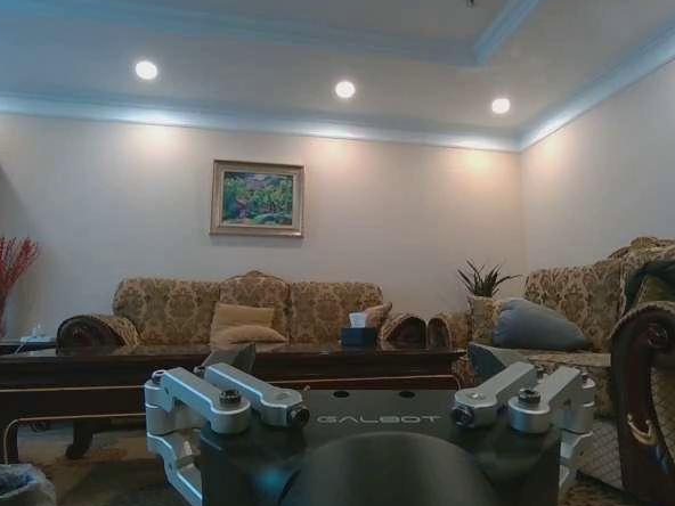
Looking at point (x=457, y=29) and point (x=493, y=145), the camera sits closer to point (x=457, y=29).
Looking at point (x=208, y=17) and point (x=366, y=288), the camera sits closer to point (x=208, y=17).
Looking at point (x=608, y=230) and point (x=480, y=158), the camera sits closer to point (x=608, y=230).
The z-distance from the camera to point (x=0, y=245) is 10.7 feet.
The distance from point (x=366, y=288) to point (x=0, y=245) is 9.0 feet.
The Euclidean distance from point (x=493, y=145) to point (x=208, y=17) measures 9.6 feet.
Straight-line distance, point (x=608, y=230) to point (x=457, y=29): 6.2 feet.
